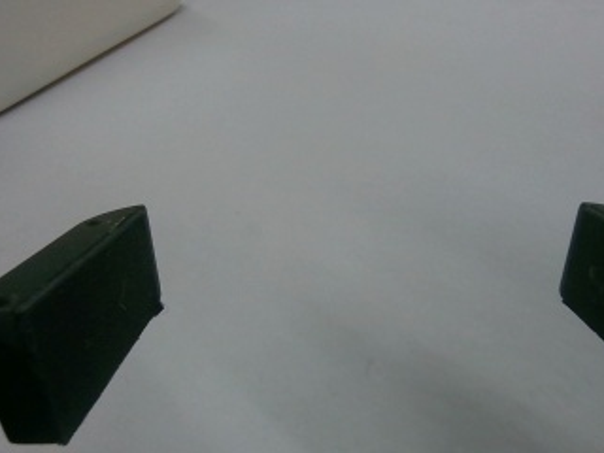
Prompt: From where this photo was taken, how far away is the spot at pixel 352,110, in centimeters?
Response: 24.6 centimeters

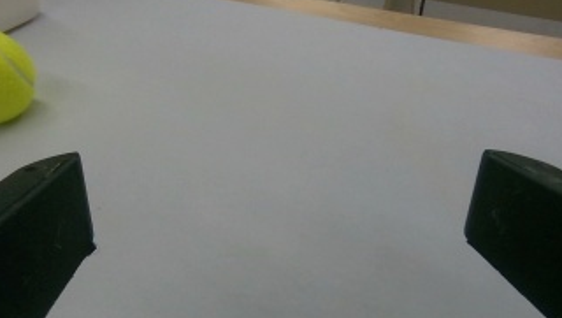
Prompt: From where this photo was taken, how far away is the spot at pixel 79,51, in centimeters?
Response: 35.4 centimeters

